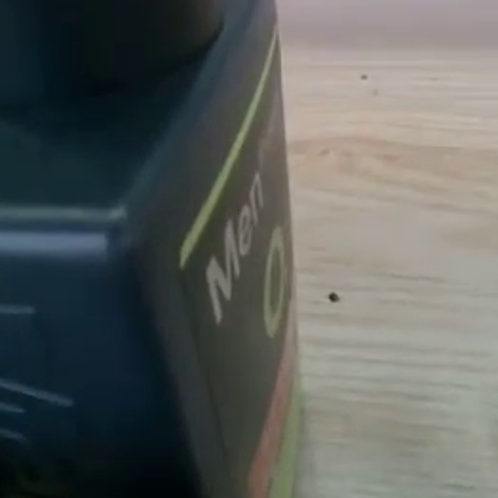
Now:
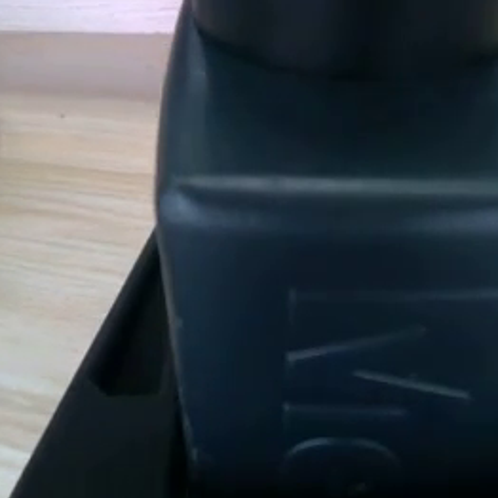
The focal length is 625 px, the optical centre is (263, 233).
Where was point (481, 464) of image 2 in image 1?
on the gripper
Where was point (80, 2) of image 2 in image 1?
out of view
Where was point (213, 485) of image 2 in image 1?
on the gripper
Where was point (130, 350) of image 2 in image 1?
on the gripper
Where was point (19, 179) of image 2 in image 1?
out of view
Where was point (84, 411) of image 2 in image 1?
on the gripper
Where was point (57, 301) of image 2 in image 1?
out of view
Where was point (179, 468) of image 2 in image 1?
on the gripper
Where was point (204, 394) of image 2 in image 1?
on the gripper
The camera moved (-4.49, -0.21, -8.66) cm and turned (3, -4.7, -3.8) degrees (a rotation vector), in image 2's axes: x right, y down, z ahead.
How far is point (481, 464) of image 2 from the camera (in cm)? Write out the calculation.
In image 1: it moves with the camera, so can't triangulate
Depth ≈ 6.8 cm
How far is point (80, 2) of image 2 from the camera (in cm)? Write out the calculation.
In image 1: out of view, so can't triangulate
Depth ≈ 55.1 cm
